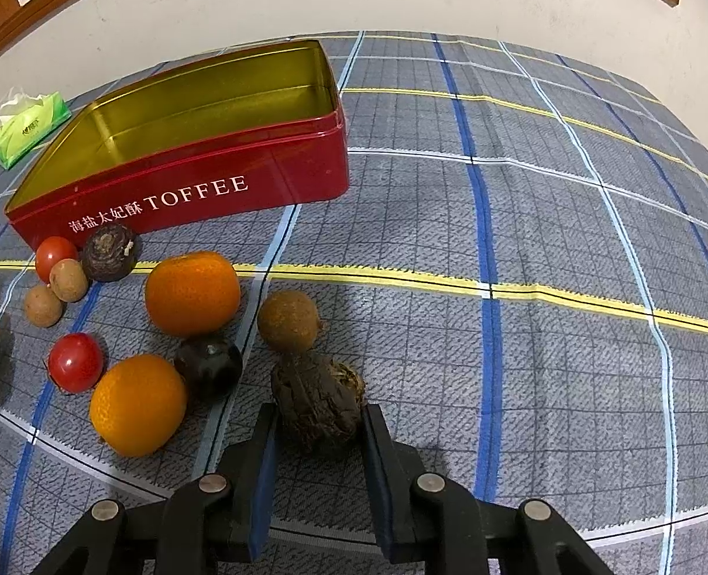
[request] Roughly how far is the blue checked cloth near (556, 230) from point (217, 490) in the actual scene, in centimetres? Leave out the unit. Don't guess: give "n/a" if it isn't shown.
[reply] 20.3
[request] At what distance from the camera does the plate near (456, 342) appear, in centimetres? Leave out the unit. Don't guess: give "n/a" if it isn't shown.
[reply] n/a
